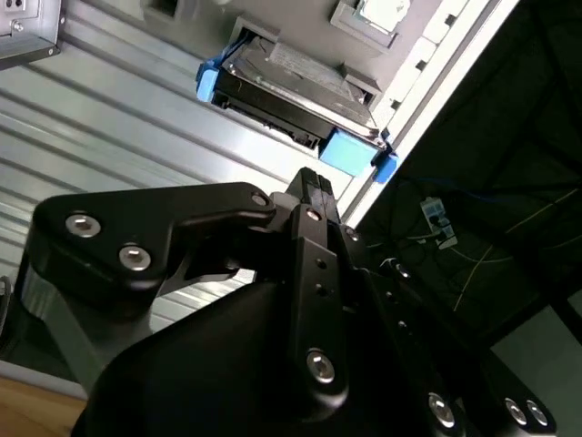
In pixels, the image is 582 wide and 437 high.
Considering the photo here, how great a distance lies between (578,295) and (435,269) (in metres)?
0.50

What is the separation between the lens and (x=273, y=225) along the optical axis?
4.50 inches

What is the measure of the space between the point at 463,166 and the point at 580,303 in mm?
682

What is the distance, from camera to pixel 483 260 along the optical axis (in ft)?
4.76

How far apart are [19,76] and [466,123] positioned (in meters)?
1.19

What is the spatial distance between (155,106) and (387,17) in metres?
0.23

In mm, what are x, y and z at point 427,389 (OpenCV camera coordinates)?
(27, 34, 70)

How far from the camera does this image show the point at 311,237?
0.356 feet

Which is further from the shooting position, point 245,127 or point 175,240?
point 245,127

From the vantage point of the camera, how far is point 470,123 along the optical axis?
1.17 meters

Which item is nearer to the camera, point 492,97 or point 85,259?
point 85,259

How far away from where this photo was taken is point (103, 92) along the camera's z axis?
34.4 cm

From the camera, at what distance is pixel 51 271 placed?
69mm

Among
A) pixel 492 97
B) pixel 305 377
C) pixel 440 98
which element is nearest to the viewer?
pixel 305 377

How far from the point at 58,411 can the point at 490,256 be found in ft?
5.00

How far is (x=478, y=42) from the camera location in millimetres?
307

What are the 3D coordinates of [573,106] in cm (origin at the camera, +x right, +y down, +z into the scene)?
(88.7, -34.5, 111.2)

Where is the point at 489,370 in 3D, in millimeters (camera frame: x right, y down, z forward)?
(50, 39, 89)

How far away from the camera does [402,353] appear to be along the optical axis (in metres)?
0.08

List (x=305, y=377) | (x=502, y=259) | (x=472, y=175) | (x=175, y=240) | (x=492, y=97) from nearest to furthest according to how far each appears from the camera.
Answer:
(x=305, y=377)
(x=175, y=240)
(x=492, y=97)
(x=472, y=175)
(x=502, y=259)

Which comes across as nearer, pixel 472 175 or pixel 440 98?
pixel 440 98

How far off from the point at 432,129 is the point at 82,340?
4.175ft

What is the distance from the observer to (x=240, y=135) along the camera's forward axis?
36.2 cm
